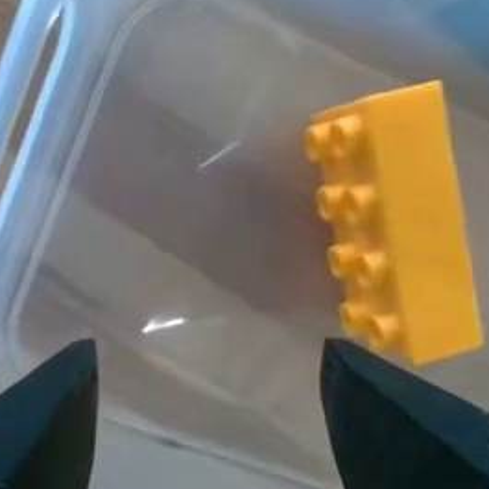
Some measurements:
(1) Width of the yellow block near (397,222) please. Answer in m. No need to be exact.
Solution: 0.03 metres wide.
(2) How far off is the yellow block near (397,222) from whoever took this picture (m)? No need to be exact.
Solution: 0.14 metres.
(3) Need to know how long the yellow block near (397,222) is before moving on. Answer in m. No need to be exact.
Solution: Roughly 0.06 metres at its longest.
